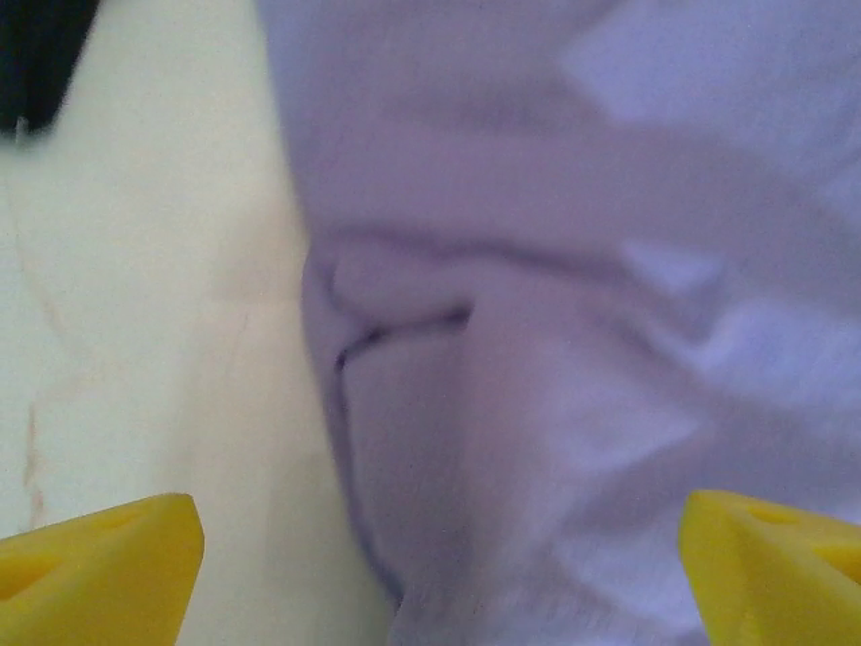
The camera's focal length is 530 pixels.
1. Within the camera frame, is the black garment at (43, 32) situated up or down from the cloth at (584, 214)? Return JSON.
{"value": "up"}
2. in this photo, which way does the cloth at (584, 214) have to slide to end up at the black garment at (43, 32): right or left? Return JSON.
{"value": "left"}
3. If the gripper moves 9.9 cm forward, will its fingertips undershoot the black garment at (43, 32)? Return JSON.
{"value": true}
